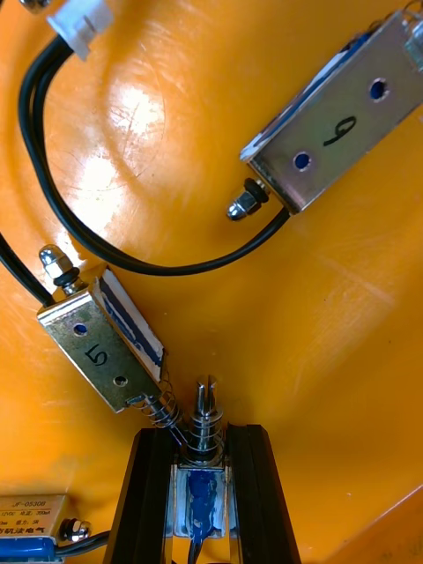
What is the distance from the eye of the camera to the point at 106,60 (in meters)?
0.065

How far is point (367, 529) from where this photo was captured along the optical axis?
0.116 metres

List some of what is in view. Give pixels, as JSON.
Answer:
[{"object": "black cable", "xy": [133, 262]}]

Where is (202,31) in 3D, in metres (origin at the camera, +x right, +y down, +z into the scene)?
(0.000, -0.044, 0.062)

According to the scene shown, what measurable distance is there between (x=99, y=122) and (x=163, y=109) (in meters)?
0.013

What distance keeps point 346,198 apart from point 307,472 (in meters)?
0.086

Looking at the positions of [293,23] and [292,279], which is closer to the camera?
[293,23]

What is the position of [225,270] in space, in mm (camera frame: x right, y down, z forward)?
(5, -1, 82)

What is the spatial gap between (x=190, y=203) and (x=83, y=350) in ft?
0.129

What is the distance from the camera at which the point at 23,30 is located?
64 mm

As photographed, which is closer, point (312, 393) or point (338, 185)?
point (338, 185)

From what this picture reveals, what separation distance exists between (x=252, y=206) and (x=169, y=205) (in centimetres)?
2.0

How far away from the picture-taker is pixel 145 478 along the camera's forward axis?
81 mm

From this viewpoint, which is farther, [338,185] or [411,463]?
[411,463]

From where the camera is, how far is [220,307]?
86 millimetres

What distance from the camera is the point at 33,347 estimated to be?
9.3 cm

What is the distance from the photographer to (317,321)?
0.086 metres

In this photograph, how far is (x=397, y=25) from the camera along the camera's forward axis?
4.9 centimetres
